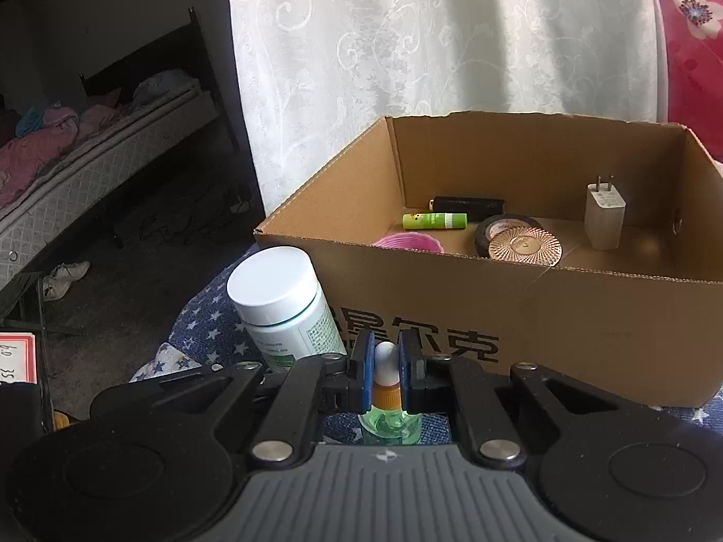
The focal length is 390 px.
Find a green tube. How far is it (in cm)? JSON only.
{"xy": [431, 220], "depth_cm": 39.0}
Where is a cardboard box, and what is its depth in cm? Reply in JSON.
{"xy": [652, 321], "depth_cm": 15.7}
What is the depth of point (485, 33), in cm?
80.3
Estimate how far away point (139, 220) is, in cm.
174.3
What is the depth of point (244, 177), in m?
1.721
